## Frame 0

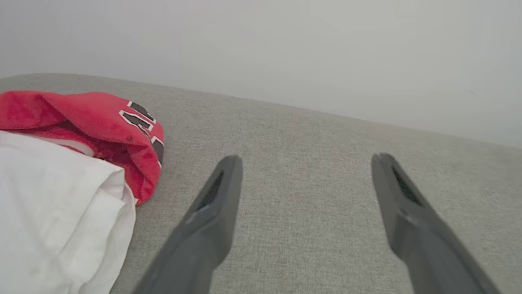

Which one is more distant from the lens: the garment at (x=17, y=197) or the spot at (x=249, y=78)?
spot at (x=249, y=78)
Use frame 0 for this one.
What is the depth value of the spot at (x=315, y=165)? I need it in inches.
13.6
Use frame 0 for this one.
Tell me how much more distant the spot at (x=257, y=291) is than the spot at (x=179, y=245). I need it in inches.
6.0
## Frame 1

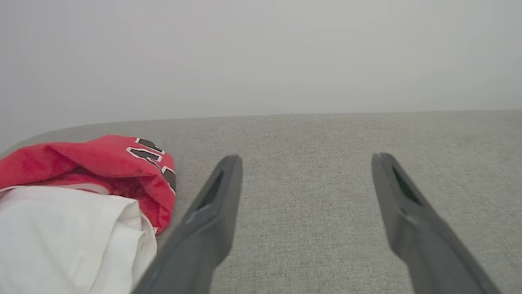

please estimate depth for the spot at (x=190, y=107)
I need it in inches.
23.4
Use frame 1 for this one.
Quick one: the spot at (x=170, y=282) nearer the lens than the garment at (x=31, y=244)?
yes
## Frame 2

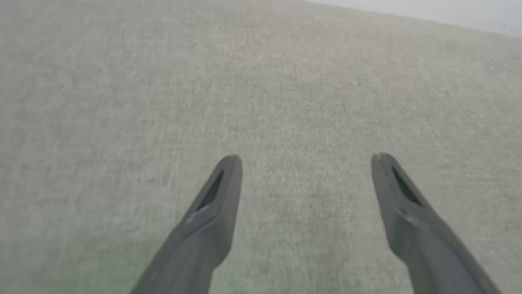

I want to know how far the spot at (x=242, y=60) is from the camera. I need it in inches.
8.5
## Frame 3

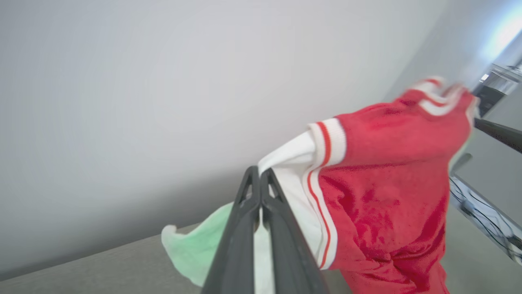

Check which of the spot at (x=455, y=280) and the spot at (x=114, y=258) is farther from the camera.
spot at (x=455, y=280)
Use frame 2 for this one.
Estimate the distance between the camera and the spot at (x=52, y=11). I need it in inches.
9.4
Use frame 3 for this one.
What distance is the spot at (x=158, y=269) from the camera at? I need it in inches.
9.4
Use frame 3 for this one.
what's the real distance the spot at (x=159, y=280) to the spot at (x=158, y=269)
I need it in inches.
0.5
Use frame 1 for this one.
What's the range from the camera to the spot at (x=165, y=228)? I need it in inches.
11.4
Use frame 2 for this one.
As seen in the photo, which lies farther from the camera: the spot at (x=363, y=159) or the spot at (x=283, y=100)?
spot at (x=283, y=100)
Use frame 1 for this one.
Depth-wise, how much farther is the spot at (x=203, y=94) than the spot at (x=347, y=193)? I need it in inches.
11.0
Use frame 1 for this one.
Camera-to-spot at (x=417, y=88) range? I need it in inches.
23.2
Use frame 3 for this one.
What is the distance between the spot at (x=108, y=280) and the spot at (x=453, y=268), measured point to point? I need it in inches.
23.6
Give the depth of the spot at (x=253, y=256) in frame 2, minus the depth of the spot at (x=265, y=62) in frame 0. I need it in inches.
-16.7
